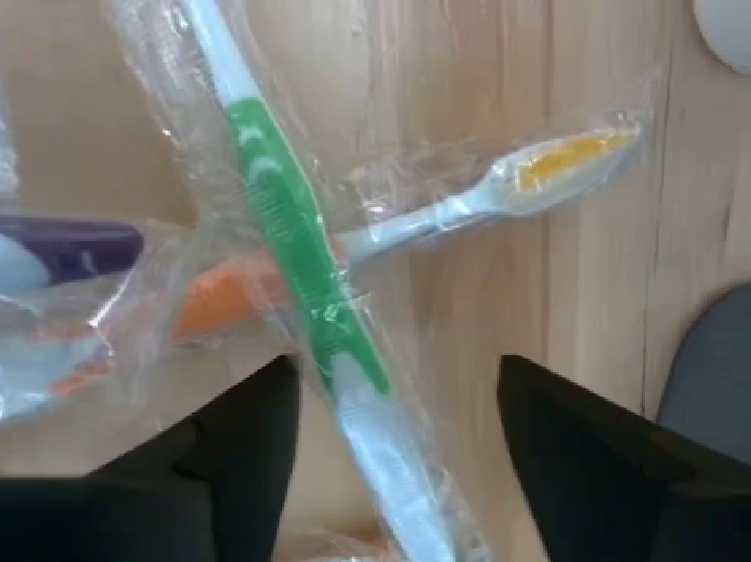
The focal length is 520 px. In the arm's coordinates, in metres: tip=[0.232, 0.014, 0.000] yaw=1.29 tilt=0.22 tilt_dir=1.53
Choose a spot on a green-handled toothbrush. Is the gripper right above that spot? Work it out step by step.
Green-handled toothbrush: at (279, 189)
Spot straight below the gripper: (383, 349)
Gap right in the image ≈ -0.025 m
Gap up in the image ≈ 0.040 m
Image right, in the arm's axes = (cos(yaw), sin(yaw)) = (cos(1.29), sin(1.29)) = (0.277, 0.961)
Image up, in the arm's axes = (-sin(yaw), cos(yaw)) = (-0.961, 0.277)
Move = gap right * image right + gap up * image up = -0.025 * (0.277, 0.961) + 0.040 * (-0.961, 0.277) = (-0.045, -0.013) m
Target = tip + move = (0.232, 0.014) + (-0.045, -0.013) = (0.187, 0.001) m
Length of the move = sqrt((-0.045)^2 + (-0.013)^2) = 0.047 m
Lined up (within 0.02 m)? 0.047 >= 0.02, so no
